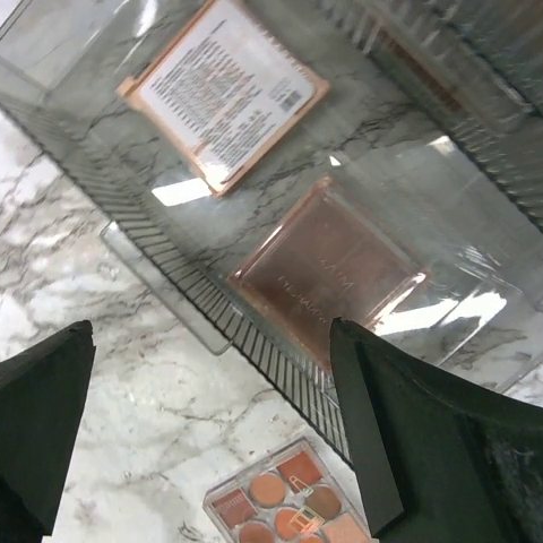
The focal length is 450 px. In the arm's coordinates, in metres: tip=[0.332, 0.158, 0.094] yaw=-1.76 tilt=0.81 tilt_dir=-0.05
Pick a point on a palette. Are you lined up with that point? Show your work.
Palette: pixel (286, 498)
Where the gripper would land if lowered straight down: (242, 302)
Error right in the image: about 0.022 m
Error up in the image: about -0.104 m
Image right, in the arm's axes = (cos(yaw), sin(yaw)) = (cos(-1.76), sin(-1.76)) = (-0.188, -0.982)
Image up, in the arm's axes = (-sin(yaw), cos(yaw)) = (0.982, -0.188)
Move = error right * image right + error up * image up = 0.022 * (-0.188, -0.982) + (-0.104) * (0.982, -0.188) = (-0.106, -0.002) m
Target = tip + move = (0.332, 0.158) + (-0.106, -0.002) = (0.226, 0.156) m
Distance to move = sqrt((-0.106)^2 + (-0.002)^2) = 0.106 m
Lined up (within 0.02 m)? 0.106 >= 0.02, so no
